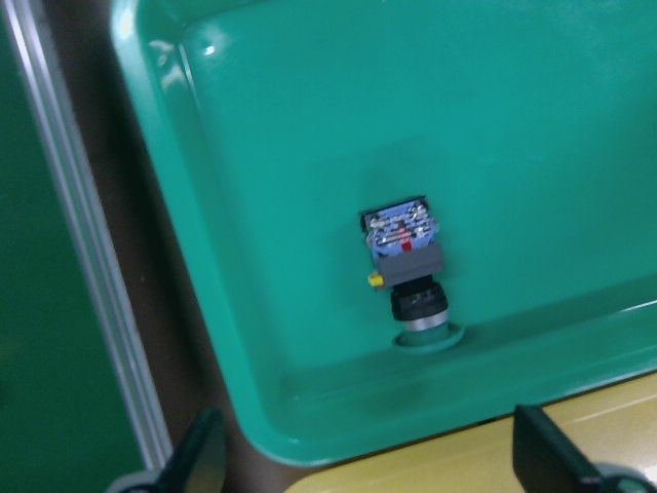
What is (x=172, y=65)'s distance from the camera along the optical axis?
23.1cm

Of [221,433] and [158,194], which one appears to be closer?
[221,433]

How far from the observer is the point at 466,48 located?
9.69 inches

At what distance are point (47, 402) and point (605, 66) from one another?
0.339 m

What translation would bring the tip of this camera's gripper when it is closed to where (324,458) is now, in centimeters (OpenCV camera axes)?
(-1.6, 5.2, 8.7)

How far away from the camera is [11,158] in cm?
23.1

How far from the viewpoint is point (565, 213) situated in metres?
0.263

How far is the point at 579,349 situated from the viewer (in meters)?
0.261

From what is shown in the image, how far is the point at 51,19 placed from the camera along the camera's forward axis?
0.229 meters

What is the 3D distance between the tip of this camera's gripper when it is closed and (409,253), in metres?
0.094

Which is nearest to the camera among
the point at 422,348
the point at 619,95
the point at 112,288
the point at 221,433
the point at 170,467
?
the point at 170,467

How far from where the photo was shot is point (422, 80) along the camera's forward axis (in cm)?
24.7

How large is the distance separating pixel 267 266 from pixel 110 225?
0.083 metres

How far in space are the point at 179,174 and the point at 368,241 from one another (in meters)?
0.095

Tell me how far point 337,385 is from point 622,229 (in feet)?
0.602

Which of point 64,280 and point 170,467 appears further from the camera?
point 64,280

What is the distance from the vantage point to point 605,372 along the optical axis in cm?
25.0

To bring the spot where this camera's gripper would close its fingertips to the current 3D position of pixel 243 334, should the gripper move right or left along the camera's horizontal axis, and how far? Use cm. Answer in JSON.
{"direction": "left", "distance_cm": 5.6}

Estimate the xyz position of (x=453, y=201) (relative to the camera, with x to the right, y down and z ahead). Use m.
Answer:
(0.065, -0.023, 0.258)

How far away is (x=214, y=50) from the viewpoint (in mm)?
241

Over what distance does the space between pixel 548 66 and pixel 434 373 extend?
17.8 cm

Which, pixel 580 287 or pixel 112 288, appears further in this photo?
pixel 580 287

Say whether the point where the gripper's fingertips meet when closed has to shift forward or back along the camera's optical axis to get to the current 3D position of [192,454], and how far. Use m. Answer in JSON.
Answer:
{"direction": "back", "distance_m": 0.043}

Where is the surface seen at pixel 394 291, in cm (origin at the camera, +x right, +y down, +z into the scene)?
(3.0, 2.4, 23.8)

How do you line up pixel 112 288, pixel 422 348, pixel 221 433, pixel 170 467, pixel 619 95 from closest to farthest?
1. pixel 170 467
2. pixel 221 433
3. pixel 112 288
4. pixel 422 348
5. pixel 619 95

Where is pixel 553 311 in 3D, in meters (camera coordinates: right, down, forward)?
(0.126, 0.039, 0.272)

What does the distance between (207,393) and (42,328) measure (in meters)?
0.091
